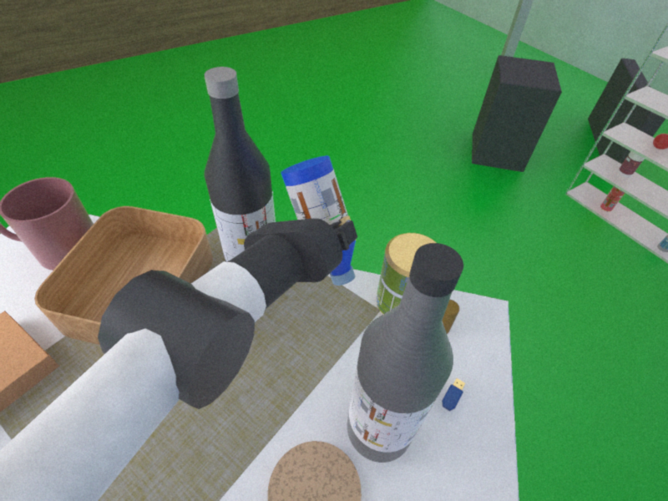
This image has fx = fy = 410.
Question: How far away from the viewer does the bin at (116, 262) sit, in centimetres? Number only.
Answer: 61.6

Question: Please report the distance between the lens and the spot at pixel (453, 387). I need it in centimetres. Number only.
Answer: 50.0

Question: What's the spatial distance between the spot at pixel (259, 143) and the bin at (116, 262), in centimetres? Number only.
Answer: 166.3

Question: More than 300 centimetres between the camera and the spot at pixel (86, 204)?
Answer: no

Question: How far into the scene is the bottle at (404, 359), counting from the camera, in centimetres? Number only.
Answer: 29.8

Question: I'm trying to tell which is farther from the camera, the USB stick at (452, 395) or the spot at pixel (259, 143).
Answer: spot at pixel (259, 143)

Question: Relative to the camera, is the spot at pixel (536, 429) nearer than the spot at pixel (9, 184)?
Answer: yes

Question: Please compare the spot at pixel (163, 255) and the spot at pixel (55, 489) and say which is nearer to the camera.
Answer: spot at pixel (55, 489)

